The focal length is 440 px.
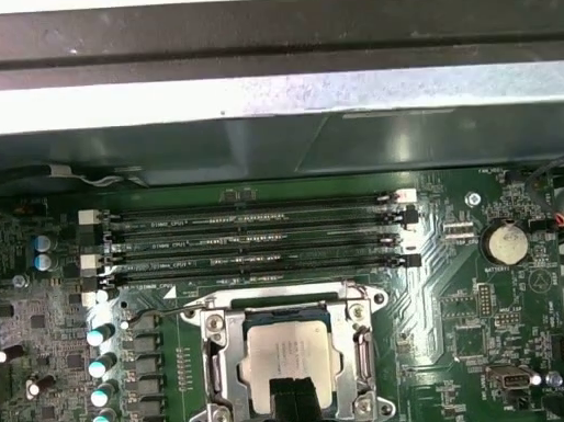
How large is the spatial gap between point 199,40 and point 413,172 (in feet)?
0.569

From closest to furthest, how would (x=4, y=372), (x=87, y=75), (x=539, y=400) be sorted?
1. (x=87, y=75)
2. (x=4, y=372)
3. (x=539, y=400)

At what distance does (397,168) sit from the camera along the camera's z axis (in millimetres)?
217

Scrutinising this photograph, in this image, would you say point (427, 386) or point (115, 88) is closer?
point (115, 88)

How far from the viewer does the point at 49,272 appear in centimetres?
20.8

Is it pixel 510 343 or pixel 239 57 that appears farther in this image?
pixel 510 343

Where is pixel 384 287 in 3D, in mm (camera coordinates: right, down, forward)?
(51, 39, 219)

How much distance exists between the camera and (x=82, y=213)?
19.4 centimetres

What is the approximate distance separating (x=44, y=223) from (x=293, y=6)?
188 millimetres

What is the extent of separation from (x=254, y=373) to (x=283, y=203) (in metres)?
0.083

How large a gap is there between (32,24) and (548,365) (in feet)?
0.848

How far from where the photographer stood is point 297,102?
69 millimetres

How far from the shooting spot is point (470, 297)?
222mm

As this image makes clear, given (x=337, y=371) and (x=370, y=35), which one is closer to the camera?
(x=370, y=35)

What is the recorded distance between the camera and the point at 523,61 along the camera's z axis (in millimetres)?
72

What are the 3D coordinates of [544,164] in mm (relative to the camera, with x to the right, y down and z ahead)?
(124, -22, 209)

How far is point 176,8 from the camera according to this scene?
6.8 cm

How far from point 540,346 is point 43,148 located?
0.243 metres

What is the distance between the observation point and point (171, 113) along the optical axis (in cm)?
6.8

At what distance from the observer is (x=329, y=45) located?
2.74 inches

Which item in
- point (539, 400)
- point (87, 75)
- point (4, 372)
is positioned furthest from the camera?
point (539, 400)

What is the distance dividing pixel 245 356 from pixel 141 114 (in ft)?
0.531

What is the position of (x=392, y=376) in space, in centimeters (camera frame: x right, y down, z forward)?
(5.5, 8.3, 21.7)
